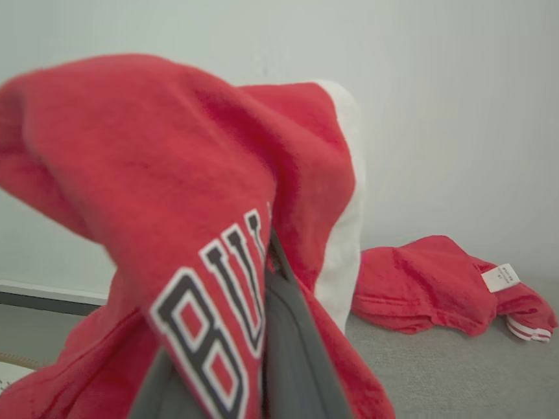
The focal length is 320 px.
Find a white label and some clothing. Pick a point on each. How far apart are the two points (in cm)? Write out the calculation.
White label: pixel (499, 278), depth ≈ 33.1 cm
Clothing: pixel (421, 290), depth ≈ 33.9 cm
Difference in the image plane ≈ 8.5 cm
Depth difference = 33.9 − 33.1 = 0.8 cm
Distance = √(difference in the image plane² + depth difference²) = √(8.5² + 0.8²) = 8.5 cm
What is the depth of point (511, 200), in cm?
61.5
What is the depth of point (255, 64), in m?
0.521
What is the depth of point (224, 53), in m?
0.515
